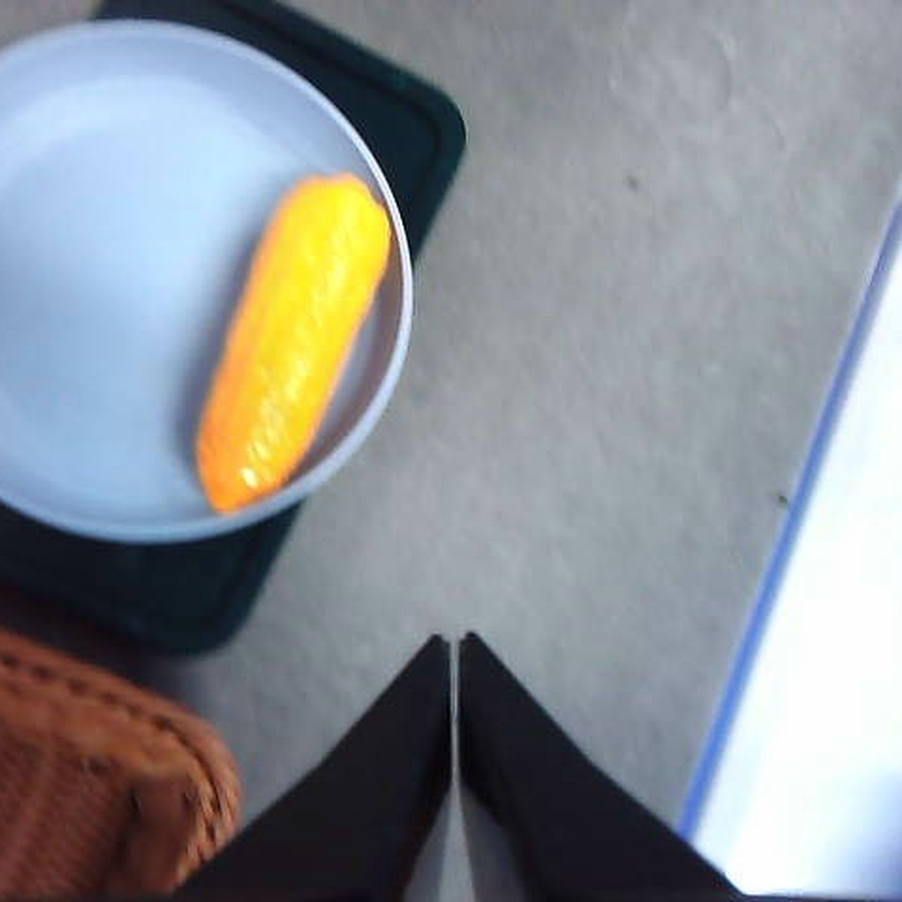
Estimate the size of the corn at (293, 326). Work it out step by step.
Real size ≈ 14.6 cm
Edge pixels: (219, 509), (355, 177)
Size in pixels = √((355 − 219)² + (509 − 177)²) = 359 px
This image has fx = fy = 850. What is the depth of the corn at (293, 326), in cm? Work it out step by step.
Depth = focal length × real size ÷ size in pixels = 850 × 14.6 ÷ 359 = 34.6 cm
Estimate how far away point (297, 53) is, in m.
0.389
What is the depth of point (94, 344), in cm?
35.8
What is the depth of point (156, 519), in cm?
34.4
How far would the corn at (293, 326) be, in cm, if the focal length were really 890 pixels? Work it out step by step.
Depth = focal length × real size ÷ size in pixels = 890 × 14.6 ÷ 359 = 36.2 cm
